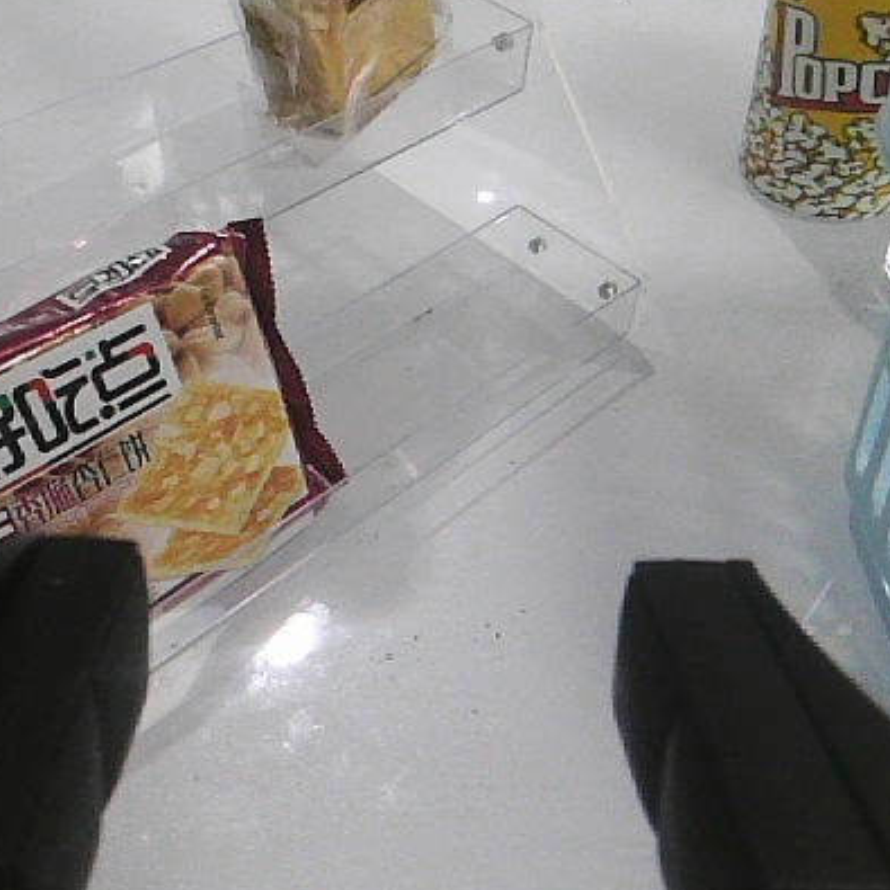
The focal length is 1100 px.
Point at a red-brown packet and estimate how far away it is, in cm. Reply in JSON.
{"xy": [136, 408], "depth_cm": 35.4}
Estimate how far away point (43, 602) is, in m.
0.099
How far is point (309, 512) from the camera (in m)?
0.428
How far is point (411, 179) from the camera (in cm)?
60.6
